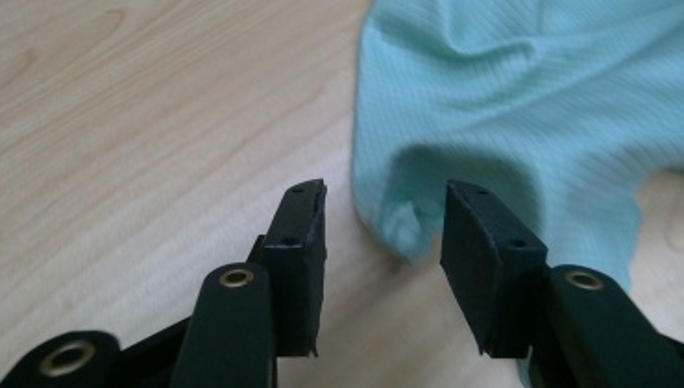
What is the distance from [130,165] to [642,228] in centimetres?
19.1

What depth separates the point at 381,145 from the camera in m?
0.153

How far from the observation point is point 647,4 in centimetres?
17.9

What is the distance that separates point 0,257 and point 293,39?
140 millimetres

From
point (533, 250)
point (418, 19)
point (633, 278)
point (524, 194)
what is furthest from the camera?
point (418, 19)

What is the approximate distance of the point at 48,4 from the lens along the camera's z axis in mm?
190

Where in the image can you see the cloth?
(546, 108)

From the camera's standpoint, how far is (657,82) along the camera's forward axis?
140 mm

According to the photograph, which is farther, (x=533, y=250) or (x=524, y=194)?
(x=524, y=194)

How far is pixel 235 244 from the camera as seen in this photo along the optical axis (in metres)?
0.143

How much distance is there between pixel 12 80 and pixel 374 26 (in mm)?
159

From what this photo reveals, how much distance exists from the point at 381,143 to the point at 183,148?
78 millimetres

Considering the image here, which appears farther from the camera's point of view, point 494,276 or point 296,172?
point 296,172

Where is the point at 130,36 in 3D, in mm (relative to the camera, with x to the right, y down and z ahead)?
(-96, -72, 181)

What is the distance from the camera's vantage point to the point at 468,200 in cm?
8.5

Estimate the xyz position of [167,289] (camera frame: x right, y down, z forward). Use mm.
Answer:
(-60, 33, 138)

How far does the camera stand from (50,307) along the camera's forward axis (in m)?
0.137

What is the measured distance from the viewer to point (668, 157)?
13.2 centimetres
